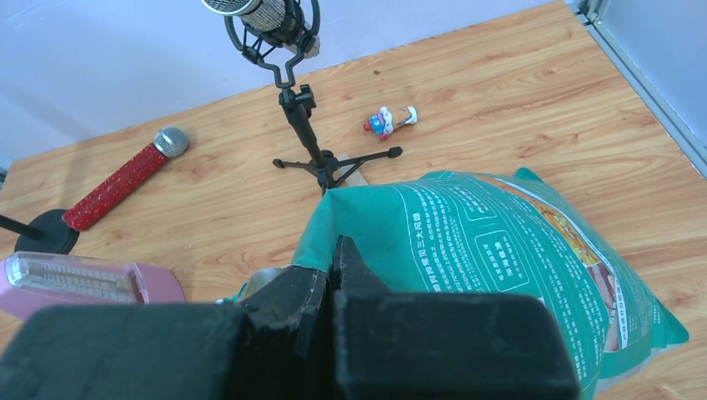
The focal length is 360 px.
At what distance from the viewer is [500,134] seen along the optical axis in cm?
51.3

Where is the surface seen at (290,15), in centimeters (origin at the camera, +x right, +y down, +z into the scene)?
(-5.5, -17.0, 33.1)

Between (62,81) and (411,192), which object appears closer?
(411,192)

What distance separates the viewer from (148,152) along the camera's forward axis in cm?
59.6

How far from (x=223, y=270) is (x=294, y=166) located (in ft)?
0.59

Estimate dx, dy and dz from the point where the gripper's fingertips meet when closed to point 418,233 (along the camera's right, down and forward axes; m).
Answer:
(0.037, -0.002, 0.010)

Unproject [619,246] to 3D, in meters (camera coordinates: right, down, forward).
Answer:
(0.312, 0.056, 0.409)

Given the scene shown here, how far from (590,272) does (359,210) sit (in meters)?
0.11

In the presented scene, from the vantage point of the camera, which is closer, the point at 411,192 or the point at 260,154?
the point at 411,192

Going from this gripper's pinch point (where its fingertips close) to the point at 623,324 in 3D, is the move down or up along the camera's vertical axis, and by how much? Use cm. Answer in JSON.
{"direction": "down", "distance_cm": 4.0}

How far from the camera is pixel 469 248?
0.16m

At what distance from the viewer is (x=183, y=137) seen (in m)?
0.62

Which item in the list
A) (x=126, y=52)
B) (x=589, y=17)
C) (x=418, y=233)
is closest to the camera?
(x=418, y=233)

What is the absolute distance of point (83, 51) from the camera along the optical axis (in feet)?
1.84

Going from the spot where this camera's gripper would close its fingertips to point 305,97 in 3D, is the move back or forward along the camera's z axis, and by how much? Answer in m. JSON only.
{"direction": "forward", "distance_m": 0.211}

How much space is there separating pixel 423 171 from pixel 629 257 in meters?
0.26

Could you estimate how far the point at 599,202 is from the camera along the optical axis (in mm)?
437

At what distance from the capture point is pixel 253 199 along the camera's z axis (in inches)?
21.80

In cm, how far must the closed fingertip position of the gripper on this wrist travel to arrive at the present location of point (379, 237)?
2.1

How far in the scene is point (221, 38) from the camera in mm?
581

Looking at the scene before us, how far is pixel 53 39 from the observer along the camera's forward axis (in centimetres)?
53.9

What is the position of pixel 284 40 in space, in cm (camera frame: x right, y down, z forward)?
(-6.4, -15.4, 34.9)

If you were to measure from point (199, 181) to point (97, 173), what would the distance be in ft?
0.74

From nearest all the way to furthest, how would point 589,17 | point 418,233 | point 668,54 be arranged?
point 418,233, point 668,54, point 589,17

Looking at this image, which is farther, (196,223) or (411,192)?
(196,223)

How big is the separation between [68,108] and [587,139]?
85.4 centimetres

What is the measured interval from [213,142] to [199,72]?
0.13m
